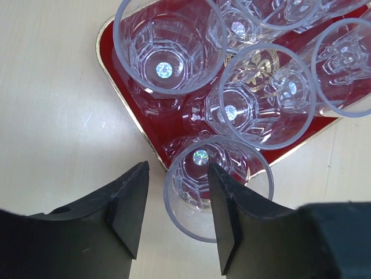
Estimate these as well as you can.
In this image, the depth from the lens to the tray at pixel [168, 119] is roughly 190 mm.
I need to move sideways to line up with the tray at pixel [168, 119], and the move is 9 mm to the left.
